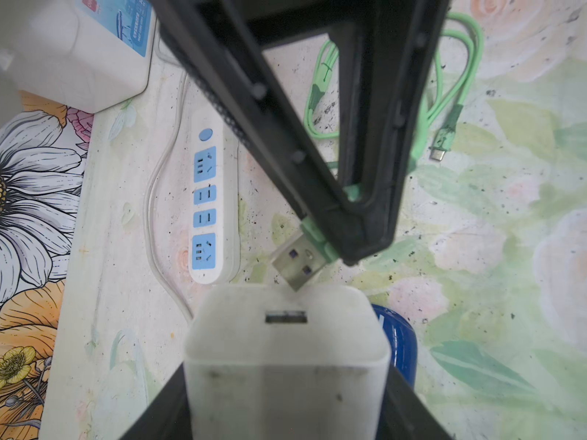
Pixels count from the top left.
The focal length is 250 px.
the white-and-blue power strip at (x=208, y=197) camera distance: 273 millimetres
the surface at (x=44, y=249) distance from viewpoint: 451 millimetres
the surface at (x=568, y=408) distance from viewpoint: 153 millimetres
camera-to-surface at (x=22, y=262) distance: 427 millimetres
distance camera to the surface at (x=529, y=84): 176 millimetres
